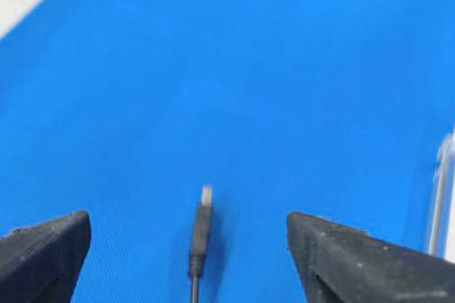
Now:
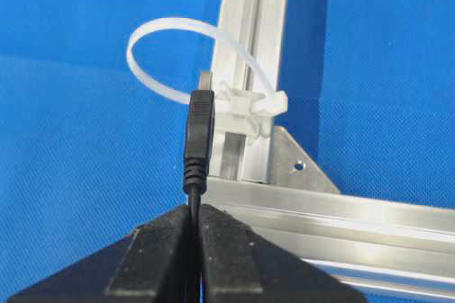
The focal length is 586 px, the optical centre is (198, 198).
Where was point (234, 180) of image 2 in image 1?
out of view
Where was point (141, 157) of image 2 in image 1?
out of view
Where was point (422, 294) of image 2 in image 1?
out of view
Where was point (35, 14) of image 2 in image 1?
out of view
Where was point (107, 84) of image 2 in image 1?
out of view
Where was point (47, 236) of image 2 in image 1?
out of view
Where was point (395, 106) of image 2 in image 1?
out of view
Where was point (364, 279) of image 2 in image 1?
out of view
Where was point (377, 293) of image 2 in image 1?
out of view
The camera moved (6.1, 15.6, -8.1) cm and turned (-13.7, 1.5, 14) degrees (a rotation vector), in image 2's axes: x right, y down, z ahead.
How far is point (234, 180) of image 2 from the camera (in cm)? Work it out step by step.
Same point in image 1: out of view, so can't triangulate
Estimated depth ≈ 22.9 cm
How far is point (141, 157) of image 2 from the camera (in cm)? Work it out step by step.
Same point in image 1: out of view, so can't triangulate
Estimated depth ≈ 26.6 cm
